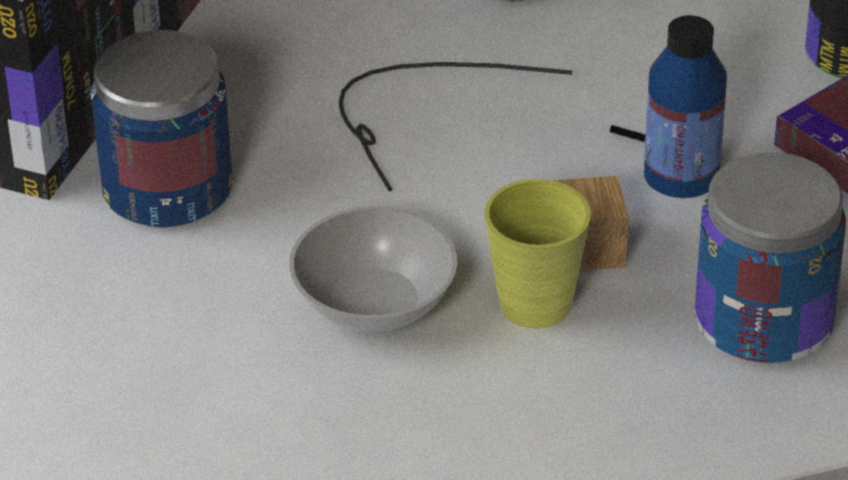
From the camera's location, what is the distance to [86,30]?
1.854 metres

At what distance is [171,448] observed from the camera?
1.686 m

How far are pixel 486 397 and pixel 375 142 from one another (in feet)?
0.850

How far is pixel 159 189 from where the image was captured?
1.811 metres

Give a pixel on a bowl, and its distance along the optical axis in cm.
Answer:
(373, 267), 180.1 cm

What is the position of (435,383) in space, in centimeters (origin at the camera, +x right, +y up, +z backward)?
(0.7, -9.0, -172.6)

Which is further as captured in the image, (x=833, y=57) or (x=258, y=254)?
(x=833, y=57)

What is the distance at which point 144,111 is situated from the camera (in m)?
1.773

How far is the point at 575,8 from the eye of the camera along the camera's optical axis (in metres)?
2.019

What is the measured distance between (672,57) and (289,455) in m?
0.369

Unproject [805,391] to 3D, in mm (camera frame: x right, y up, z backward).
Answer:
(237, -94, -1716)

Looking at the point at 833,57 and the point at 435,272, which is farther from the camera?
the point at 833,57

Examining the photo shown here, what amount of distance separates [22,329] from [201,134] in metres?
0.171

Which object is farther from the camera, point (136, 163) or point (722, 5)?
point (722, 5)

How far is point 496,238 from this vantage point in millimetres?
1716

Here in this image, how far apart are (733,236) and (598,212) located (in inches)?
5.08

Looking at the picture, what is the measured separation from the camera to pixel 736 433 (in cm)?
169.0

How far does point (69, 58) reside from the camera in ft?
6.032
